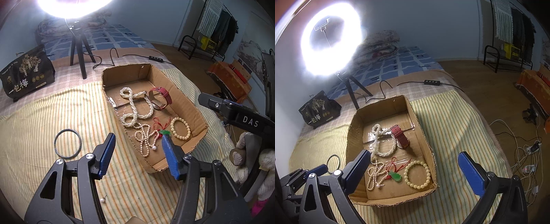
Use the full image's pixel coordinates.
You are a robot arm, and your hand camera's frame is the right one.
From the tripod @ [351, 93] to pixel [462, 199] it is 0.493 m.
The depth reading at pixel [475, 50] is 1.372 m.
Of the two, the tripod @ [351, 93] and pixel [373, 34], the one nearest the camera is the tripod @ [351, 93].
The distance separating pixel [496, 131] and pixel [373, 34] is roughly 1.364 m.
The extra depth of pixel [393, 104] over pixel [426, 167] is 0.110 m.
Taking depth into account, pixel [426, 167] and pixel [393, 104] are 0.202 m apart.
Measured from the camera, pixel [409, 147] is 0.254 m away.
